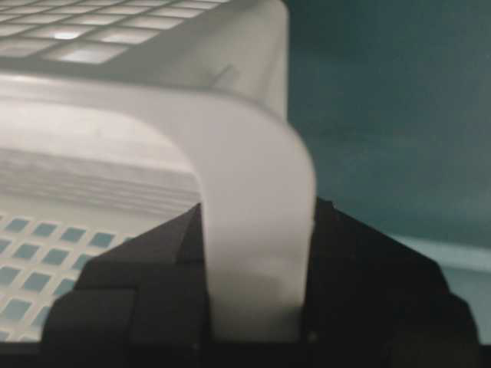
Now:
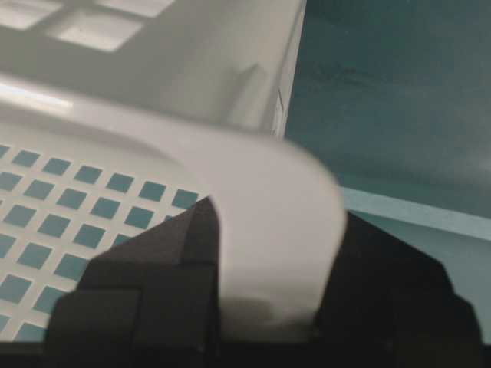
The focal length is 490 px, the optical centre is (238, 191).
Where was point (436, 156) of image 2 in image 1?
[448, 200]
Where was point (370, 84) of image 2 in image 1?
[372, 139]
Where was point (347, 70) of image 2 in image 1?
[347, 129]
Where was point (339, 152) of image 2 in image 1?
[352, 203]
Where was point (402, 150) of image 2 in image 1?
[413, 197]
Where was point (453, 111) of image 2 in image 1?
[458, 157]
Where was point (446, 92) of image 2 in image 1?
[448, 139]
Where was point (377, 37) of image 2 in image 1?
[371, 96]
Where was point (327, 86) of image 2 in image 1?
[330, 144]
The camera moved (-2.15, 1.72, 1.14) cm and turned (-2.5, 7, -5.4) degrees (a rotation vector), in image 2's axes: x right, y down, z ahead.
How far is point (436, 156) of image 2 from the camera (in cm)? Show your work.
In image 1: (448, 200)
Lens distortion: small
Without the rotation = (448, 200) rotated by (2.5, -7, 5.4) degrees = (380, 195)
Disparity in x = 380 - 436 = -56 px
Pixels from centre = 380 - 238 = 142 px
Depth = (focal length · move right - pixels from centre · move ahead) / disparity = (490 · (-2.15) - 142 · 1.14) / (-56) = (-1053.5 - 161.88) / (-56) = -1215.38 / (-56) = 21.7 cm
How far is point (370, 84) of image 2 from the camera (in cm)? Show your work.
In image 1: (372, 139)
Lens distortion: small
Without the rotation = (372, 139) rotated by (2.5, -7, 5.4) degrees = (315, 129)
Disparity in x = 315 - 370 = -55 px
Pixels from centre = 315 - 238 = 77 px
Depth = (focal length · move right - pixels from centre · move ahead) / disparity = (490 · (-2.15) - 77 · 1.14) / (-55) = (-1053.5 - 87.78) / (-55) = -1141.28 / (-55) = 20.8 cm
